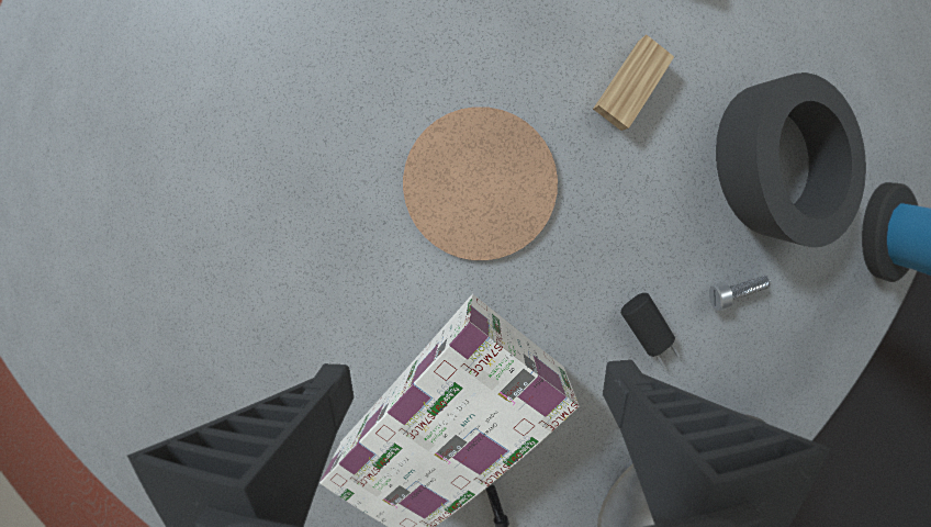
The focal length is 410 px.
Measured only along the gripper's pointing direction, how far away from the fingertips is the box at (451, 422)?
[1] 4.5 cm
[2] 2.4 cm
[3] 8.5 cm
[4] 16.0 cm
3
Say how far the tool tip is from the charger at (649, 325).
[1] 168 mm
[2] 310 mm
1
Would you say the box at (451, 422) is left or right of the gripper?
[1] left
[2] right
1
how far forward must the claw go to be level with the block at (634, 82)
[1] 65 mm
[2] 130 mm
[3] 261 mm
2
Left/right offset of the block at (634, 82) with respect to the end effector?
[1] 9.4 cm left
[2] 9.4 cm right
2
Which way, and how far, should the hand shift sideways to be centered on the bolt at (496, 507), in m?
0.018 m right
